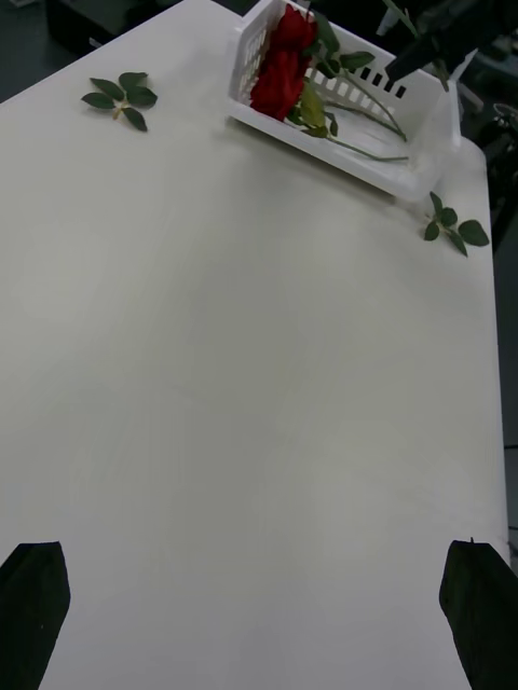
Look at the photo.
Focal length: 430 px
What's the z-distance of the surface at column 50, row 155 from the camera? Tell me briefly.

The surface at column 50, row 155 lies at roughly 19.9 inches from the camera.

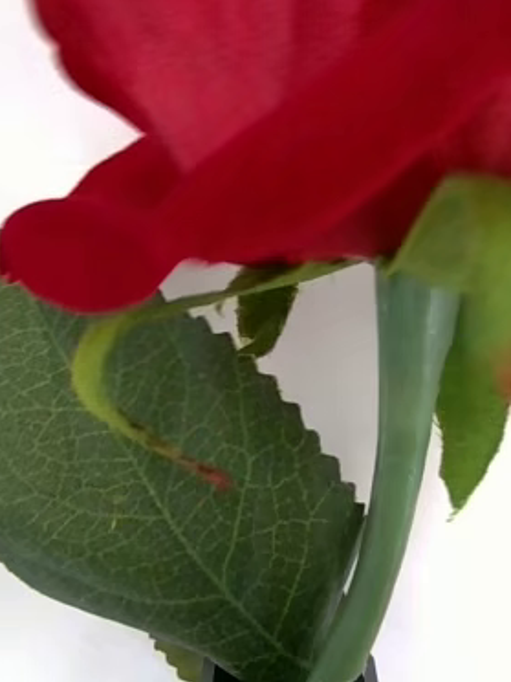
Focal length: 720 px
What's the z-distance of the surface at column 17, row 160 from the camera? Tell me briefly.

The surface at column 17, row 160 lies at roughly 4.9 inches from the camera.

